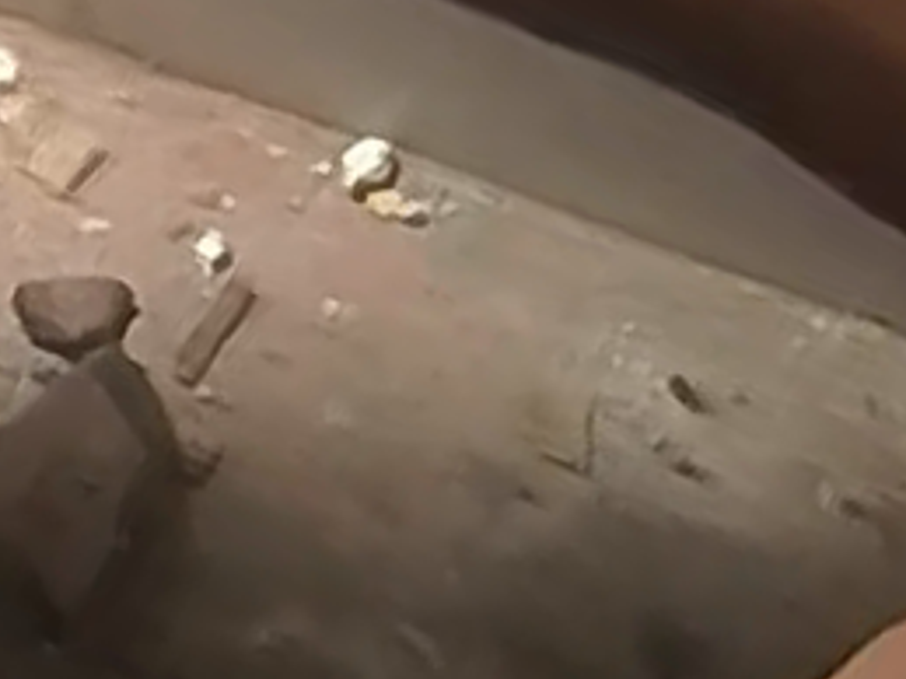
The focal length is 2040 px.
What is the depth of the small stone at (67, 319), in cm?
47.4
